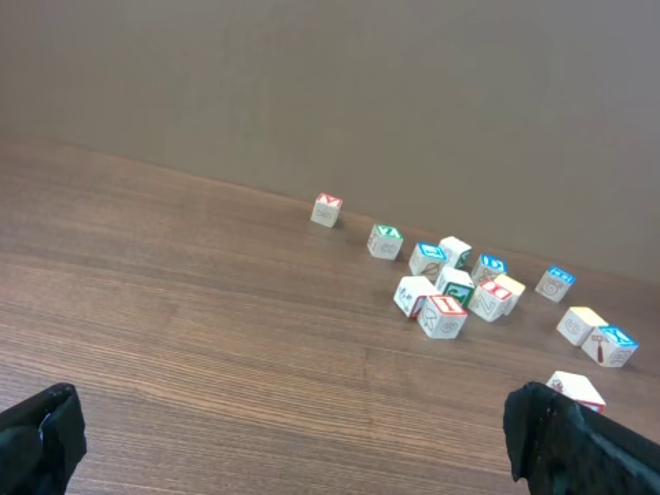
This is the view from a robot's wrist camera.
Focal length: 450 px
Straight-line check: does the cream cube located at 415,289 lie more than 0.6 metres from the fingertips? (Y/N)
N
The white cube located at 574,385 doesn't move. Which way, right or left, does the cream cube located at 415,289 need to travel in the image to reach it?
right
Determine whether a 0.11 metres forward translation of the gripper moves the fingertips beyond the point level with the white cube located at 574,385. (Y/N)
N
